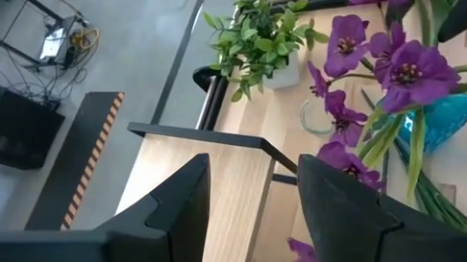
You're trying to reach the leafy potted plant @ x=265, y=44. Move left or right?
Right
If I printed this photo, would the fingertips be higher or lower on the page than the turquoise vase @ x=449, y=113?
Lower
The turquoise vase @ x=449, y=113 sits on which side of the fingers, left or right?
Right
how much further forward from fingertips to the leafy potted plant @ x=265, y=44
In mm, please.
313 millimeters
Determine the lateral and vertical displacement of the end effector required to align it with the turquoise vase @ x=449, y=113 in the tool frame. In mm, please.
Right by 210 millimeters, down by 49 millimeters
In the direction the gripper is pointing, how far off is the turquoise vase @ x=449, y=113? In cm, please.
19.2 centimeters
